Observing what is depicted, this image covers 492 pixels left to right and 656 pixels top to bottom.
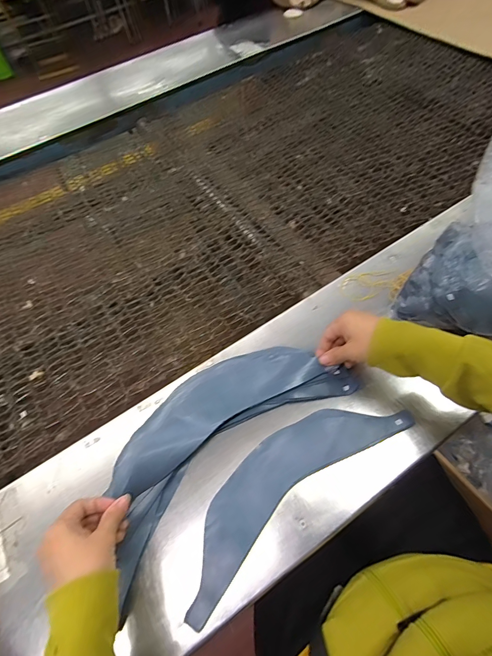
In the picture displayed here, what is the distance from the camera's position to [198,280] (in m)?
0.612

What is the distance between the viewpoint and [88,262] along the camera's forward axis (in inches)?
26.18

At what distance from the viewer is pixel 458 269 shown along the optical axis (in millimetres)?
415

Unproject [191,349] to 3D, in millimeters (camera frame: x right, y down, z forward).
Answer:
(-86, 33, 533)

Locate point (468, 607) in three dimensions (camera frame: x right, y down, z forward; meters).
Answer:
(0.181, 0.227, 0.276)

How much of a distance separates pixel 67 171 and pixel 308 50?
2.572 ft

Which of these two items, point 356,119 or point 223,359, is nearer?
point 223,359

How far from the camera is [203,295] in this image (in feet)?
1.942

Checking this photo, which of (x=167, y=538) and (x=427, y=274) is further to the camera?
(x=427, y=274)

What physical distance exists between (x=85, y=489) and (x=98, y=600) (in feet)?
0.484

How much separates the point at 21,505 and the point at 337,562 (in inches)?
15.53

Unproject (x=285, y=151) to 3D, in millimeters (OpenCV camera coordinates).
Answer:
(91, -407, 782)

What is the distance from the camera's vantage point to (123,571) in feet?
1.189

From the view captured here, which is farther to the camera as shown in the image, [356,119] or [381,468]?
[356,119]

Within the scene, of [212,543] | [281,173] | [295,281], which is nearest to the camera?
[212,543]

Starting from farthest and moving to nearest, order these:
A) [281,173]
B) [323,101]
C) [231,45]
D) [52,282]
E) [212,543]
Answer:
1. [231,45]
2. [323,101]
3. [281,173]
4. [52,282]
5. [212,543]

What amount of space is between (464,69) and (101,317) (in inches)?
41.72

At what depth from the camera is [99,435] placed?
0.452 metres

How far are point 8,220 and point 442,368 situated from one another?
859 mm

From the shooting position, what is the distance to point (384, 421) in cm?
42.2

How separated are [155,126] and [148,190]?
0.880 feet

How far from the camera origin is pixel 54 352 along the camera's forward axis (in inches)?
22.10

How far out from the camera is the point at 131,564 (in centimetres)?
36.7
